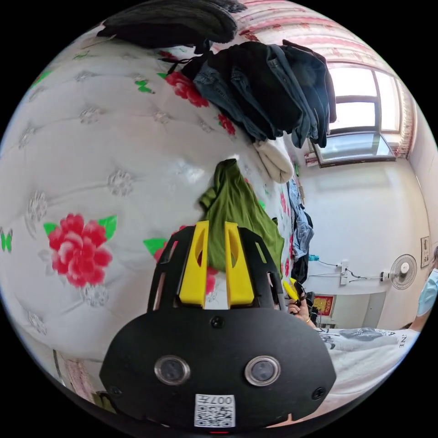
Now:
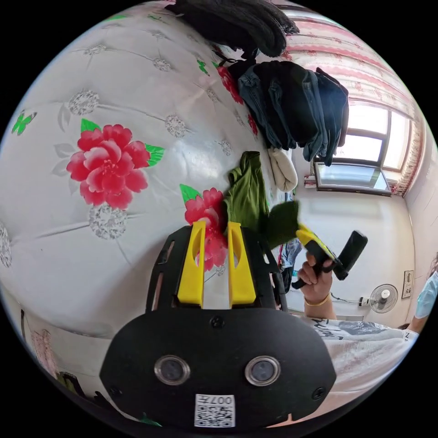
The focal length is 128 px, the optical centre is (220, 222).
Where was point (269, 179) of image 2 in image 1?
[261, 175]
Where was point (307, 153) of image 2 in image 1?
[296, 139]
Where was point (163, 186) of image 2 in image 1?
[127, 251]
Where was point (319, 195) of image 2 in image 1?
[323, 171]
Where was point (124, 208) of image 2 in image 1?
[102, 282]
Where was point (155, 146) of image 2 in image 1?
[106, 217]
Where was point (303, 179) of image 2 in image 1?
[304, 158]
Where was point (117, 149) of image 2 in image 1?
[78, 238]
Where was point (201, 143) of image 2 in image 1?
[155, 184]
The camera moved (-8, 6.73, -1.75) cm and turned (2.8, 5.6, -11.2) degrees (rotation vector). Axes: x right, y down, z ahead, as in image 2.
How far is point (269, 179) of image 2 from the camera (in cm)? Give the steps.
Same point in image 1: (261, 175)
Lens distortion: too large to triangulate
Depth by eye ≈ 61.9 cm
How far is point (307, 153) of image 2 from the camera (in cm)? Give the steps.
Same point in image 1: (296, 139)
Lens distortion: too large to triangulate
Depth by eye ≈ 46.5 cm
